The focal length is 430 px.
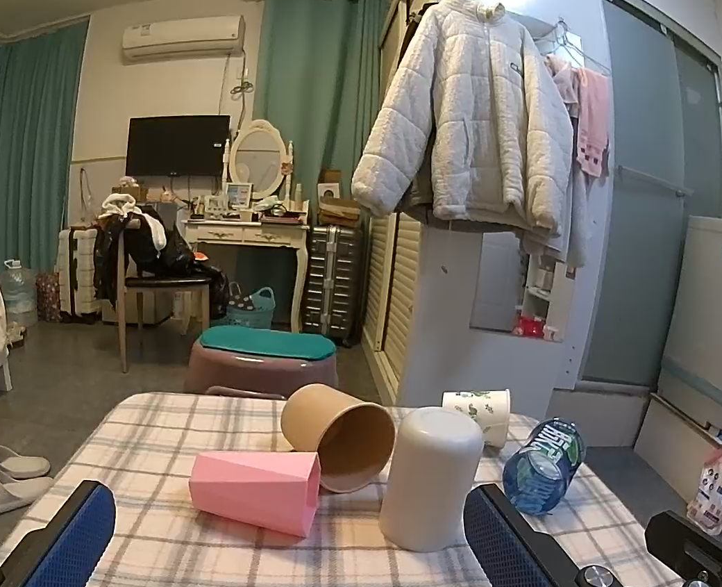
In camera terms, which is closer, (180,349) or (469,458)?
(469,458)

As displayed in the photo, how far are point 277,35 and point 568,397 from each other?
2800 mm

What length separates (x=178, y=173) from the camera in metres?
2.672

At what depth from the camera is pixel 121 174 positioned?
2.662m

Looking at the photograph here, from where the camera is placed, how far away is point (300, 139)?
2.740m

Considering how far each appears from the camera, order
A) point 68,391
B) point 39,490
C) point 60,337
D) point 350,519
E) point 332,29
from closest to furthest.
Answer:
point 350,519 → point 39,490 → point 68,391 → point 60,337 → point 332,29

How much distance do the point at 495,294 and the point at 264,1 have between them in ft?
8.538

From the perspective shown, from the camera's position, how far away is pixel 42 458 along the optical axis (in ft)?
3.115

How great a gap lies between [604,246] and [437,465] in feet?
5.007

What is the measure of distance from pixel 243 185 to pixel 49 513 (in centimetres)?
261.6

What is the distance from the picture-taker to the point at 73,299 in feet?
7.895

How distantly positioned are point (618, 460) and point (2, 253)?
441.4 centimetres

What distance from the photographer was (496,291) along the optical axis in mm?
1610

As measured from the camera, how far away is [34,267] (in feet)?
8.933

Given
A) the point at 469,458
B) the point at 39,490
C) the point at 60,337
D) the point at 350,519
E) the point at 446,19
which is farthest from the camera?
the point at 60,337

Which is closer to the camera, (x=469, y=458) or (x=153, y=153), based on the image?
(x=469, y=458)

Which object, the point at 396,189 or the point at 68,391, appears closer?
the point at 396,189

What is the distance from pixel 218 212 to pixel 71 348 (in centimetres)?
120.6

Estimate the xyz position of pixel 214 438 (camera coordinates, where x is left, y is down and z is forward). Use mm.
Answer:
(157, 155, 421)

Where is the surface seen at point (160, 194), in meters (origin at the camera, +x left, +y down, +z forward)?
(1.349, -0.728, 2.678)

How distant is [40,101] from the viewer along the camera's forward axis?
2.521 m

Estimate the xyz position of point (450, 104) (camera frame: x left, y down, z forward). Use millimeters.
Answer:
(-263, -530, 1099)

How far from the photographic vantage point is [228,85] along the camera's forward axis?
2646 mm
